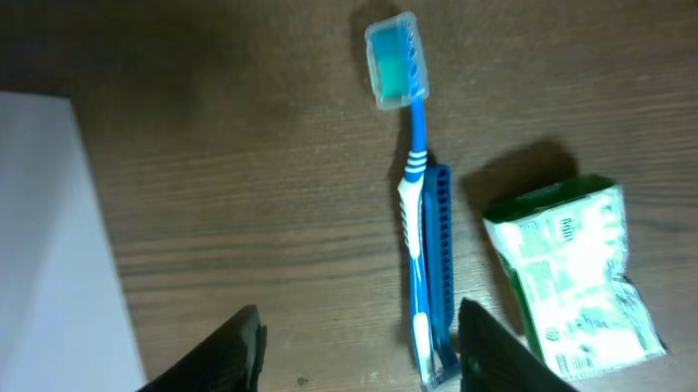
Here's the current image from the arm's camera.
- the green packet distance from lens (inches): 5.9
- max dimension of the green packet (inches): 3.5
- the green packet width (real) (inches): 1.9
